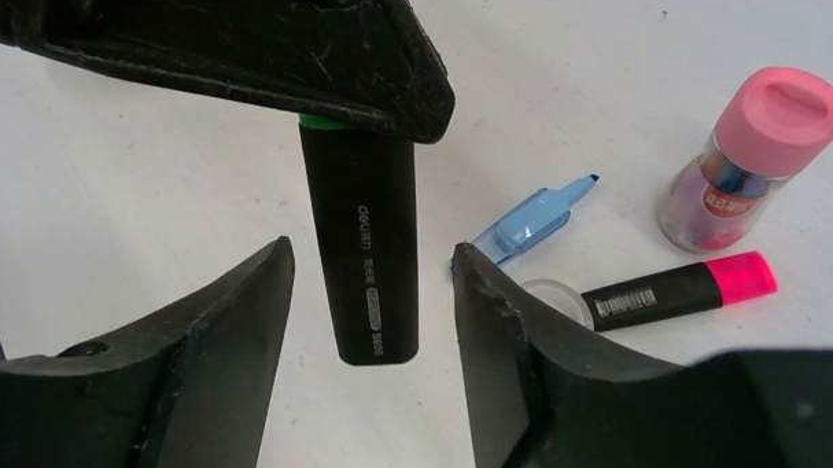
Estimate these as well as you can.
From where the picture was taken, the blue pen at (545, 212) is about 336 millimeters away.
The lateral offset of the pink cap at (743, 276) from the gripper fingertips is 202 millimeters to the right.
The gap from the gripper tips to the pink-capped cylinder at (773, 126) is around 189 millimeters.
